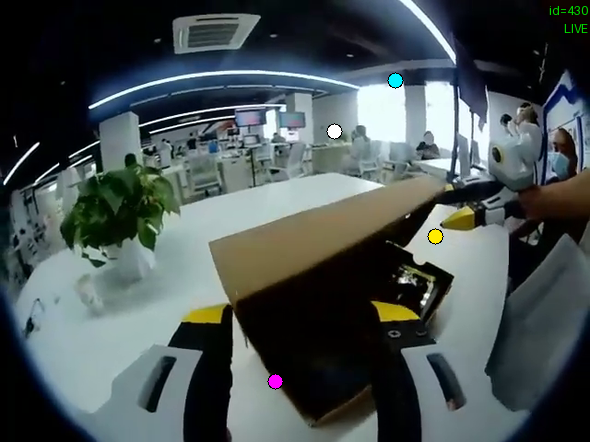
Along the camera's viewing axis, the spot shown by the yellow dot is 1.7 ft out.
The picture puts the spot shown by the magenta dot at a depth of 0.6 ft.
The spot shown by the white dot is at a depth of 19.4 ft.
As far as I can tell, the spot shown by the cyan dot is 12.1 ft from the camera.
